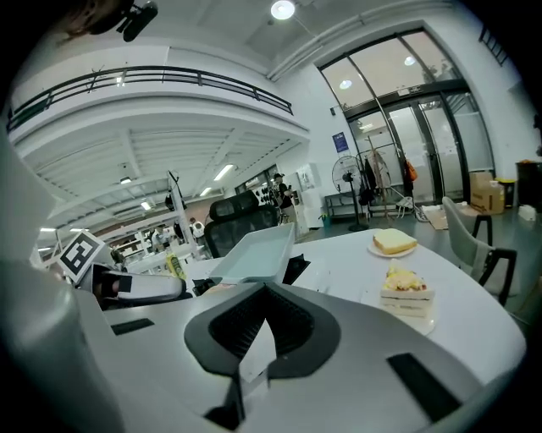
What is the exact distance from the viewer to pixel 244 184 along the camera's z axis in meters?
5.083

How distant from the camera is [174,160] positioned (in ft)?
8.043

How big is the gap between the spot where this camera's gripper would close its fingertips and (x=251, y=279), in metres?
0.094

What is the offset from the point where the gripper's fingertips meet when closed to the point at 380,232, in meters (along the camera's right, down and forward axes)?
(0.398, -0.008, 0.251)

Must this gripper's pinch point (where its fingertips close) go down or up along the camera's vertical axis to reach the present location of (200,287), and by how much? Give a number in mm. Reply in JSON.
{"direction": "down", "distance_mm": 104}

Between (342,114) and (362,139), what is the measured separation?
744mm

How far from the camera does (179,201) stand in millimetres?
1172

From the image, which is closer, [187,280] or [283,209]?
[187,280]

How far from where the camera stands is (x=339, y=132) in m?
2.465

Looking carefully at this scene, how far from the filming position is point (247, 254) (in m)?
0.332

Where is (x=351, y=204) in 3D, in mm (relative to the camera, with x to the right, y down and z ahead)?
(1957, -371, 2689)

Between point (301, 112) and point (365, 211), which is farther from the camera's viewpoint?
point (301, 112)

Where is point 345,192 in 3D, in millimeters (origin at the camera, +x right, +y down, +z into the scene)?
(1847, -654, 2717)

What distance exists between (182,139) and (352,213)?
12.931 ft

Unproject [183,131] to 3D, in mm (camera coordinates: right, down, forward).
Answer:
(-1458, -1533, 1709)

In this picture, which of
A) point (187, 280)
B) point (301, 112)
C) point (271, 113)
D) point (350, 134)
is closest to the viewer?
point (187, 280)

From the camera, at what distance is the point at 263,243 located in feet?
1.179

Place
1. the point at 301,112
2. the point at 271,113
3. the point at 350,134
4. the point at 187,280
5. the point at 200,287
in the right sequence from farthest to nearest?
the point at 301,112 → the point at 350,134 → the point at 271,113 → the point at 187,280 → the point at 200,287

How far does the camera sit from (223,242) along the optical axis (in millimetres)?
827

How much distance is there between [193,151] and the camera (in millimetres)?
2478

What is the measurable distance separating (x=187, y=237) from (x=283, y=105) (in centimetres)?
389.0

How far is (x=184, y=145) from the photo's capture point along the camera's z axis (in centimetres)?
208.4

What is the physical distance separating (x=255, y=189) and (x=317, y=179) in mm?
2683

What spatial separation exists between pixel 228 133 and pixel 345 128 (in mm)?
2637

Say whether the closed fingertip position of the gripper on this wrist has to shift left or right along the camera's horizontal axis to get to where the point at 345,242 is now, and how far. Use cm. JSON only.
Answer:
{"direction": "right", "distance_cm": 31.3}

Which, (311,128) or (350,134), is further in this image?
(311,128)

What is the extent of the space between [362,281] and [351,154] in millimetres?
3249
